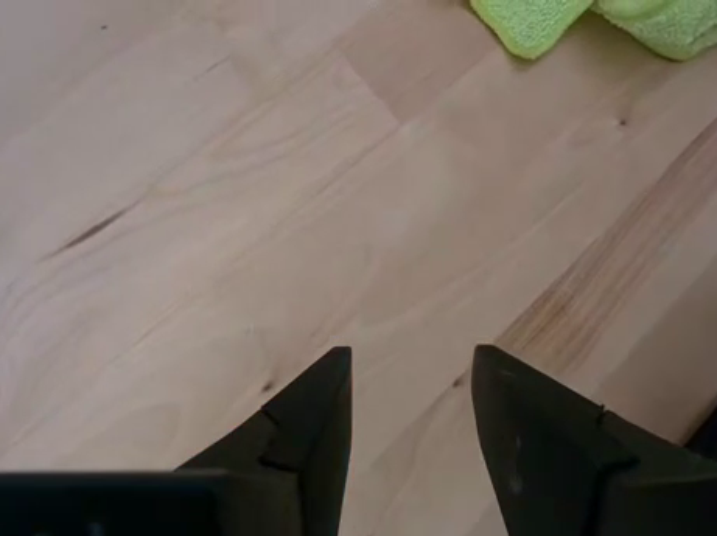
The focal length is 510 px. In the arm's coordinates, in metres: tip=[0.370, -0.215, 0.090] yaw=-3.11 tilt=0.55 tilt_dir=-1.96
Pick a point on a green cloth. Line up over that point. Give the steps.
Green cloth: pixel (682, 25)
Going straight down, the gripper lands at: (329, 366)
Gap right in the image ≈ 0.146 m
Gap up in the image ≈ 0.144 m
Image right, in the arm's axes = (cos(yaw), sin(yaw)) = (cos(-3.11), sin(-3.11)) = (-1.000, -0.032)
Image up, in the arm's axes = (-sin(yaw), cos(yaw)) = (0.032, -1.000)
Move = gap right × image right + gap up × image up = 0.146 × (-1.000, -0.032) + 0.144 × (0.032, -1.000) = (-0.141, -0.149) m
New position = tip + move = (0.370, -0.215) + (-0.141, -0.149) = (0.229, -0.364) m
Length of the move = √((-0.141)² + (-0.149)²) = 0.205 m
Already lined up (within 0.02 m)? 0.205 ≥ 0.02, so no
